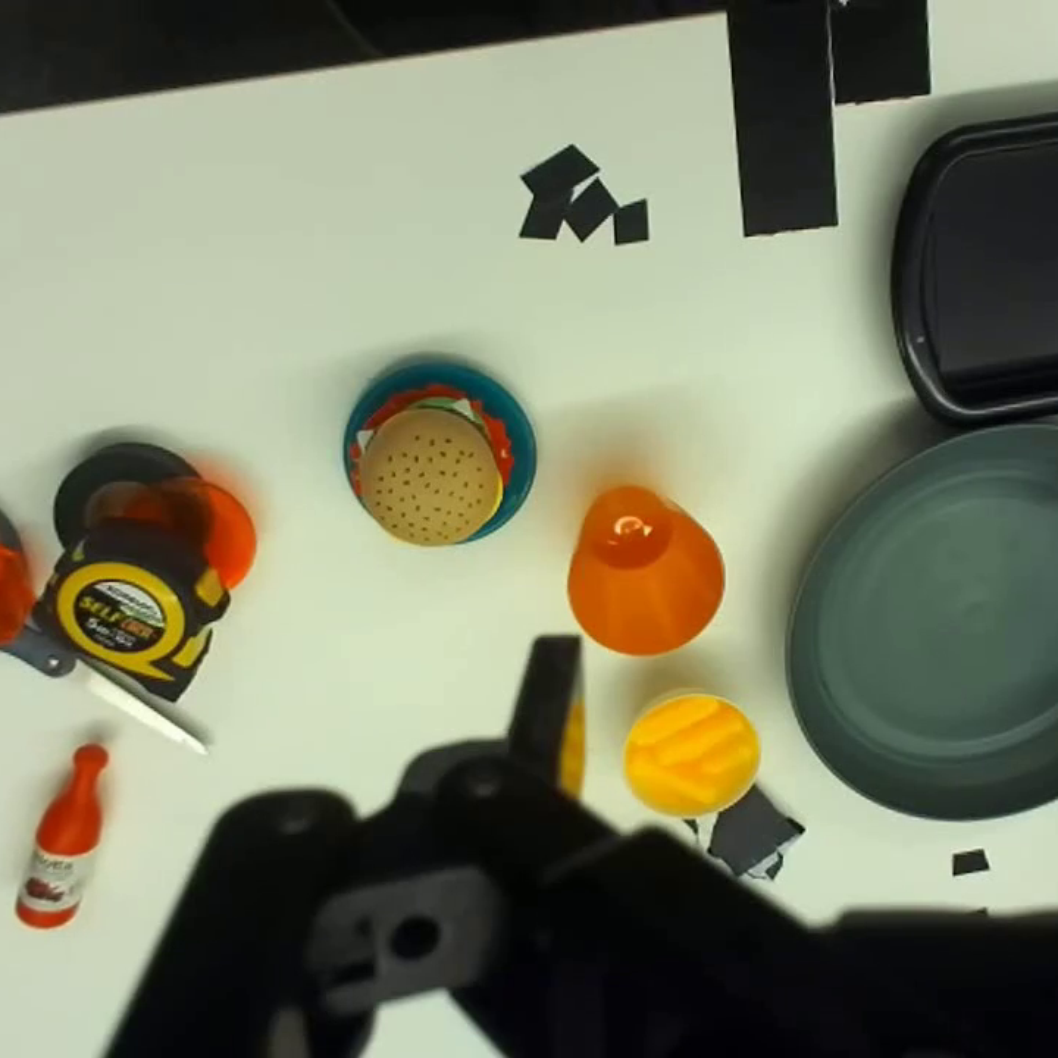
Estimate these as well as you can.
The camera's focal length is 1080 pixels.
Teleop here, how wide is the orange cup so I can set the jaws? -> 8.0 centimetres.
How far back from the lens is the toy burger? -> 51.5 centimetres.
Let me check the distance from the toy burger near (434,472) to the orange cup near (648,572). -> 12.8 centimetres.
